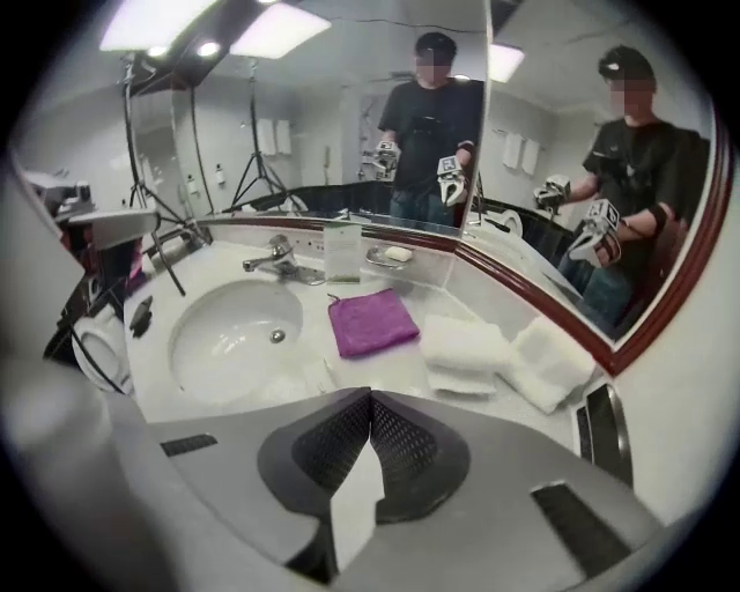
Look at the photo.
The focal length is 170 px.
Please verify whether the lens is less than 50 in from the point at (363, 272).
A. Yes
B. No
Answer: A. Yes
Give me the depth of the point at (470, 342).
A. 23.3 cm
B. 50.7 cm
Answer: A. 23.3 cm
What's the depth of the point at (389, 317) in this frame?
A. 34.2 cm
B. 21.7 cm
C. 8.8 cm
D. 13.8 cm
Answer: A. 34.2 cm
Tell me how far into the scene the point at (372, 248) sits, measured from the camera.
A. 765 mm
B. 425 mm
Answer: B. 425 mm
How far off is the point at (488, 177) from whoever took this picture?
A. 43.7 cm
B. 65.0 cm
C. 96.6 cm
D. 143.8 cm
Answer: D. 143.8 cm
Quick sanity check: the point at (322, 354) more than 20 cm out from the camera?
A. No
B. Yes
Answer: B. Yes
